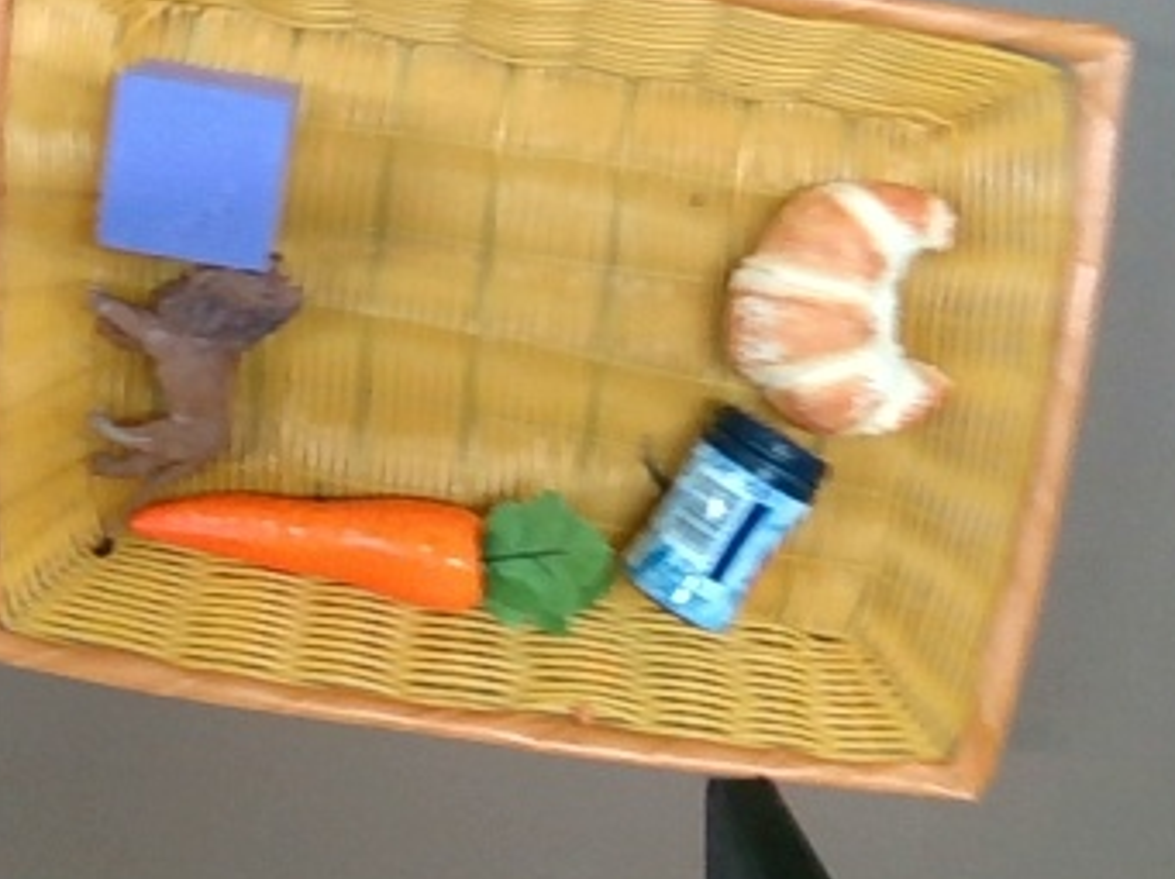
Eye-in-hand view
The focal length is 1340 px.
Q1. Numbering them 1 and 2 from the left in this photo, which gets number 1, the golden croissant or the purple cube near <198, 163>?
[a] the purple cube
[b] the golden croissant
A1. a

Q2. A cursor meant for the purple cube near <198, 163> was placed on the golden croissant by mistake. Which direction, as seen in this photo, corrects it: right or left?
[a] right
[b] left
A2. b

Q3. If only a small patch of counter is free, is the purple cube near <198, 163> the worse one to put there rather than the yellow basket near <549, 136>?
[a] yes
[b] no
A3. b

